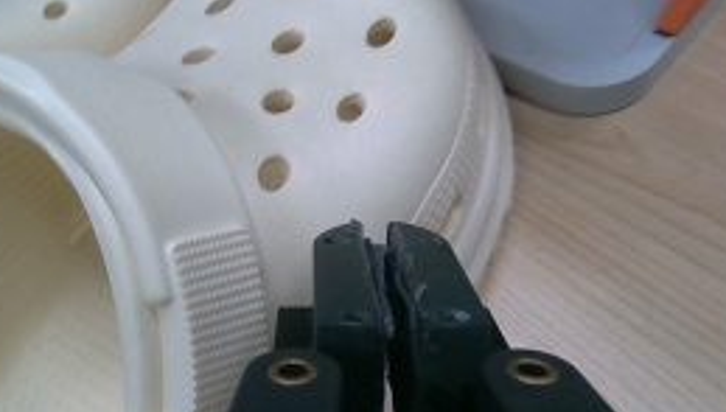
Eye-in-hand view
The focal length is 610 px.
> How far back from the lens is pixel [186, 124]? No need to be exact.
3in
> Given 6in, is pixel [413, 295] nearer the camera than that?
yes
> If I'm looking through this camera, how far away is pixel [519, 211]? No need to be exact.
7in
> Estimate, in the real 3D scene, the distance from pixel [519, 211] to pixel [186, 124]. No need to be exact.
5in
